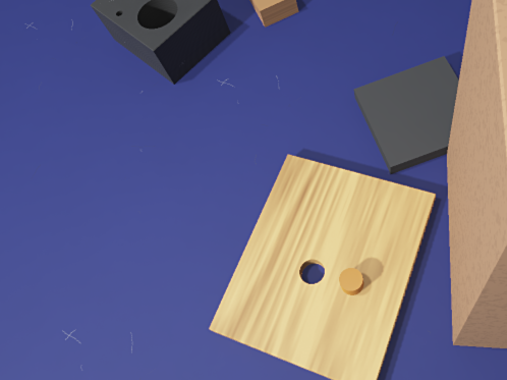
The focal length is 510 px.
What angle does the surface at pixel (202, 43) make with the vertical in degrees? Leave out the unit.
0
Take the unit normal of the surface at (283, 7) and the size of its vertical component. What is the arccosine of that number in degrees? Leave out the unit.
89
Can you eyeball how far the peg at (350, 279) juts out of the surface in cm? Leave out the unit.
1
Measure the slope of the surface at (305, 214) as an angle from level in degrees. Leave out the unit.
0
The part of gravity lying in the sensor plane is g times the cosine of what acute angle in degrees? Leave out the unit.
60
